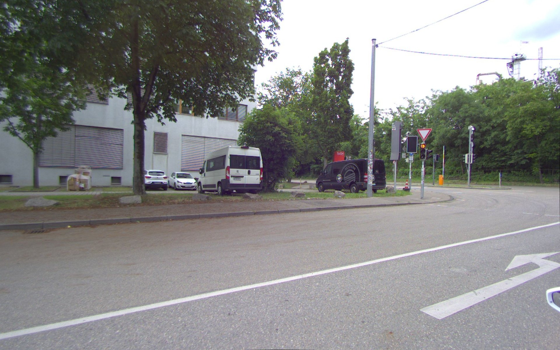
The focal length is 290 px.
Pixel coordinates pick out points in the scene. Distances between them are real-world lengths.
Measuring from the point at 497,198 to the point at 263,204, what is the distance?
14.1m

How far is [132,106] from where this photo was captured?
11981mm

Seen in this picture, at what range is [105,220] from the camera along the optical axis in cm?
811

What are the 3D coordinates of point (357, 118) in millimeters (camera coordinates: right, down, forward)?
(16578, -12378, 63501)

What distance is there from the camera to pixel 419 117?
50.8 meters

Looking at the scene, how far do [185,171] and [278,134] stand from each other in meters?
12.1

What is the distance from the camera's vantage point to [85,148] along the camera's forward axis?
79.3ft

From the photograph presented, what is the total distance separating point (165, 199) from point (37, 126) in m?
15.3

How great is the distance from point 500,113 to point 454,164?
937 cm

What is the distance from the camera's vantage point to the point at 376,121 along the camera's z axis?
58996 millimetres

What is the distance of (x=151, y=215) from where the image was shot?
28.6 ft

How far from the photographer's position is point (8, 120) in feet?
62.5

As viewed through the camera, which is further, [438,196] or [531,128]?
[531,128]

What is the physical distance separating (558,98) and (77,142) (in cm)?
4845

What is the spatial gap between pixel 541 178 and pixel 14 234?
43.2 m

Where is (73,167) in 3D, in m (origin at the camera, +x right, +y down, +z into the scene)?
(-15.84, -0.68, 21.86)

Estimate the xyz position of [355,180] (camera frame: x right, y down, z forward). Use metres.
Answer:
(4.91, 0.23, 19.18)

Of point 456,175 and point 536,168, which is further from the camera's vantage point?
point 456,175

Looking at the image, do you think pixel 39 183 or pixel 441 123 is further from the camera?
pixel 441 123

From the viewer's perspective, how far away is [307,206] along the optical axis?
38.7ft

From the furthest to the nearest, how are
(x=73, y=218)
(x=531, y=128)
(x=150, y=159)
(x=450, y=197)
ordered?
(x=531, y=128) > (x=150, y=159) > (x=450, y=197) > (x=73, y=218)

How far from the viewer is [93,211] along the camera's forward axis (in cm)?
884

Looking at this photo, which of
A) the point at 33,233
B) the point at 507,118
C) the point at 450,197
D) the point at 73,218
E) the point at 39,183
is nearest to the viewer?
the point at 33,233
